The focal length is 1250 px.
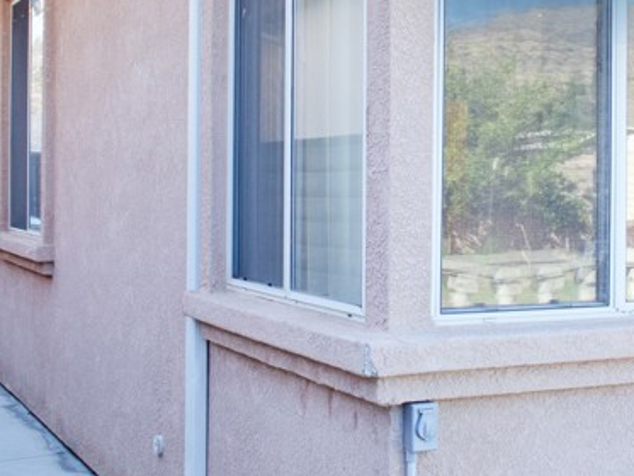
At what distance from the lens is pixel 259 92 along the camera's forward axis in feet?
15.8

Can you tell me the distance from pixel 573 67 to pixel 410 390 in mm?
1206

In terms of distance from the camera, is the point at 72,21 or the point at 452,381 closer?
the point at 452,381

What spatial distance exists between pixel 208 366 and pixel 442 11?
199 centimetres

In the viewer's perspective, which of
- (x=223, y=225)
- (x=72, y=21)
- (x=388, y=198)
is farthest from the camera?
(x=72, y=21)

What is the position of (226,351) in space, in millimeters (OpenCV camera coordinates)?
(-357, 448, 4956)

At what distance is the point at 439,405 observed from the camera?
369 cm

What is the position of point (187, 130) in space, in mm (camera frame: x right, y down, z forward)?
(-547, -456, 5318)

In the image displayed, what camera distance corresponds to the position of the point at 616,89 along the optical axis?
4046 millimetres

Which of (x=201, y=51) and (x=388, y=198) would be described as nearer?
(x=388, y=198)

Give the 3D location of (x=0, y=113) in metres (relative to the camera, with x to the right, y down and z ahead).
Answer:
(-2.43, -0.96, 9.65)

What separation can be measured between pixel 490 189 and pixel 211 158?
146 centimetres

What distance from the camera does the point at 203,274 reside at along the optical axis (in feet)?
16.7

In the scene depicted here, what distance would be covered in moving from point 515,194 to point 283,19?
120 centimetres

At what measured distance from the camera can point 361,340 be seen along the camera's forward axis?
359cm

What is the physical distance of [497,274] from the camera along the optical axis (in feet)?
12.8

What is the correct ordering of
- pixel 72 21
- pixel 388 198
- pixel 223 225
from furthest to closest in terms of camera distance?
pixel 72 21, pixel 223 225, pixel 388 198

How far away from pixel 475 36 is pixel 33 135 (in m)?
5.75

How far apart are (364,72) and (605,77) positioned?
2.60 feet

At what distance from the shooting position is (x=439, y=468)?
368 cm

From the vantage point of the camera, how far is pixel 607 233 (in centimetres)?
403

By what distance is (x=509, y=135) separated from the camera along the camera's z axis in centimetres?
394

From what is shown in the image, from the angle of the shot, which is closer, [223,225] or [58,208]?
[223,225]
